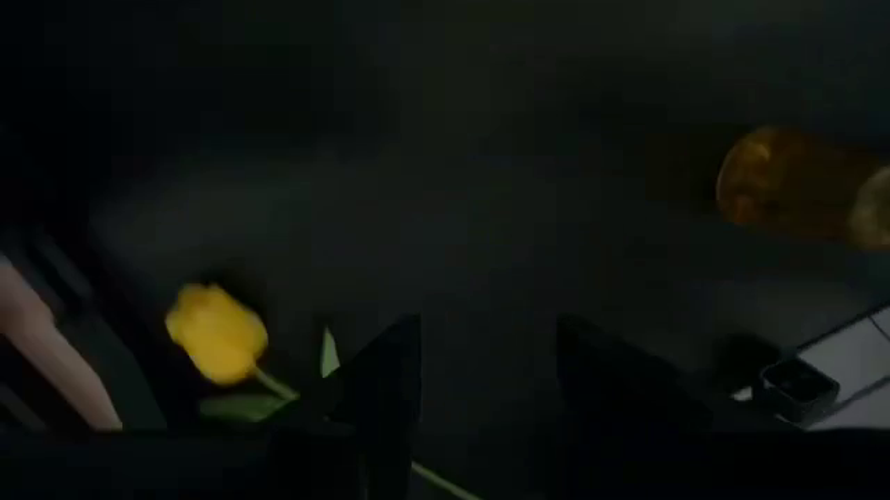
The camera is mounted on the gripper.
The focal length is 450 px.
With respect to the fingertips, the green leaf at pixel <239, 407> shows up on the left side of the frame.
The green tulip stem at pixel <276, 386> is offset from the green leaf at pixel <239, 407>, in the camera's directions, by 2.1 centimetres right, 1.2 centimetres up and 0.4 centimetres forward.
To avoid the yellow tulip at pixel <214, 327>, the gripper should sidestep right.
Sliding the yellow tulip at pixel <214, 327> over to the green leaf at pixel <239, 407> would move it in the image in this vertical direction: down.
